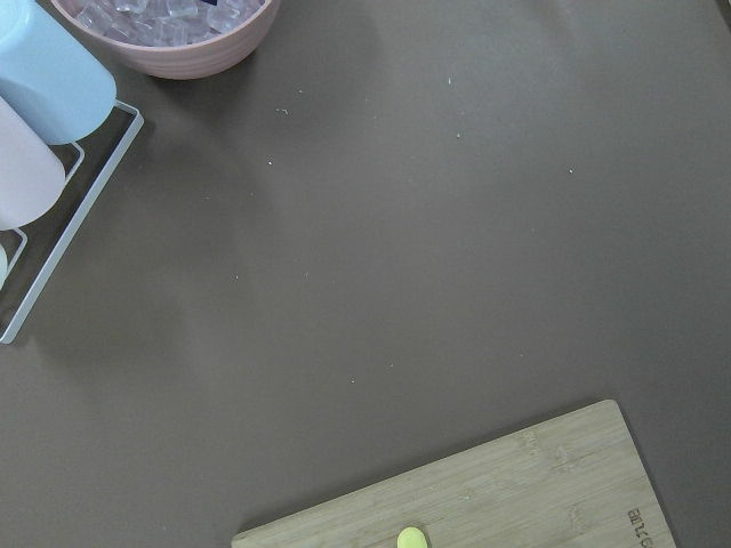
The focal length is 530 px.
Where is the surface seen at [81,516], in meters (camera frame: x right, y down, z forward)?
(-0.218, 0.184, 0.405)

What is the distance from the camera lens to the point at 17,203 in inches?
13.93

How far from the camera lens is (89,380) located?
430 mm

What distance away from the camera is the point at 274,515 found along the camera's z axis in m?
0.417

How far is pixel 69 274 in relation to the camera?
0.450 meters

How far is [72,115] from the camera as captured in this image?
0.373m

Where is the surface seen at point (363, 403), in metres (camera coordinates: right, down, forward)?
(-0.002, 0.106, 0.444)

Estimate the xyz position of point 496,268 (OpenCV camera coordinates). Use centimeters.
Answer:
(11.8, -0.8, 48.4)

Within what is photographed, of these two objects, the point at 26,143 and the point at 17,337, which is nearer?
the point at 26,143

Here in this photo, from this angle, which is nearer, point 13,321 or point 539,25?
point 13,321

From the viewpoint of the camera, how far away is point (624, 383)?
467 mm

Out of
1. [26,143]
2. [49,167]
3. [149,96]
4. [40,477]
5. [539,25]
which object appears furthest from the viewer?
[539,25]

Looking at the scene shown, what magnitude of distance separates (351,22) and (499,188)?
22.6cm

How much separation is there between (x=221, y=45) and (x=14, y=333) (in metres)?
0.288

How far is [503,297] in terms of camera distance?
1.567 ft

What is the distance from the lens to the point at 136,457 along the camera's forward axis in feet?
1.375

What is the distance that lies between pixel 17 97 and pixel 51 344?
0.647ft

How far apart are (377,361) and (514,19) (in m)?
0.383

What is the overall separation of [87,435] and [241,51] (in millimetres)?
339

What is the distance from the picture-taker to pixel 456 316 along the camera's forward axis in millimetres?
469

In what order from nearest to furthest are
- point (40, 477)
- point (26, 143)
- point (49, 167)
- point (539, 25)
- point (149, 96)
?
point (26, 143) < point (49, 167) < point (40, 477) < point (149, 96) < point (539, 25)

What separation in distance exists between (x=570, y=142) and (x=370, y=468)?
1.186ft
